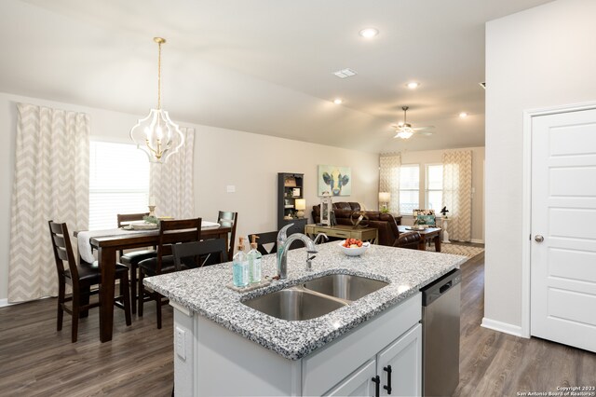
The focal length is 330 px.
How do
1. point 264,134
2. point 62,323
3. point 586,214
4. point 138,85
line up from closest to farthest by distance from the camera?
point 586,214 < point 62,323 < point 138,85 < point 264,134

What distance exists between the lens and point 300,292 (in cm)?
162

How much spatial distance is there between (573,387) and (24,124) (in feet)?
18.8

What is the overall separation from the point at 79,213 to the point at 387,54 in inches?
173

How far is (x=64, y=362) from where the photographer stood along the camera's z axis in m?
2.54

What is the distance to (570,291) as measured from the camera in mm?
2758

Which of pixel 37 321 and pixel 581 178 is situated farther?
pixel 37 321

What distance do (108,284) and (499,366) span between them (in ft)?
10.8

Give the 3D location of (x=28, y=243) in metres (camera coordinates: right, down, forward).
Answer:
(-3.21, 0.54, 3.88)

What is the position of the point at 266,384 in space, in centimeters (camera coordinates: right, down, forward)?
(-10, 62, 108)

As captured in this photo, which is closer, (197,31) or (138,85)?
(197,31)

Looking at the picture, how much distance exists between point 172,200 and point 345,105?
365 centimetres

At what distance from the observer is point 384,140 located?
29.9 feet

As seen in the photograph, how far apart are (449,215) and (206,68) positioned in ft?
23.3

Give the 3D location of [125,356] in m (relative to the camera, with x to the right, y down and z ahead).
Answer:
(-1.39, 1.27, 2.63)

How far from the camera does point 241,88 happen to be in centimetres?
489

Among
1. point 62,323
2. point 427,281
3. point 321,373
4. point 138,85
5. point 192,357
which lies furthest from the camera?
point 138,85

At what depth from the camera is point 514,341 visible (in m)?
2.90

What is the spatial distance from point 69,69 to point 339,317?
4169 mm

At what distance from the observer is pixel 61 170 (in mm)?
4102

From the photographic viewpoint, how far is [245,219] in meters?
6.28

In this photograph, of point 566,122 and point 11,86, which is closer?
point 566,122

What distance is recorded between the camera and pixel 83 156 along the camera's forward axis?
4277mm
